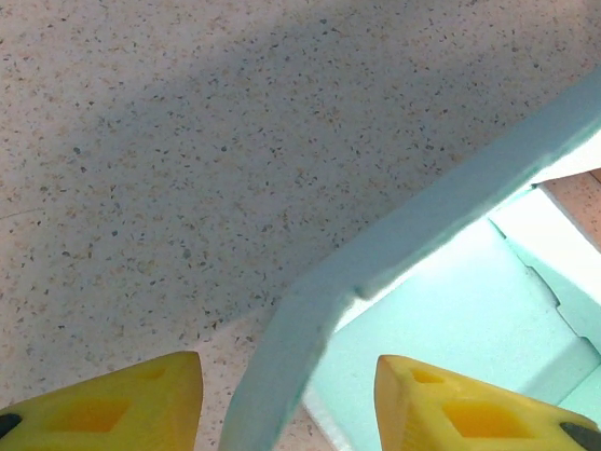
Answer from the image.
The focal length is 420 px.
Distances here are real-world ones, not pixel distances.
A straight line from the spot at x=62, y=397 to the spot at x=318, y=67 would be 234 millimeters long.
Along the camera's viewing axis, the spot at x=532, y=43 is 288 millimeters out.
The spot at x=62, y=397 appears at a camera distance of 68 millimeters.
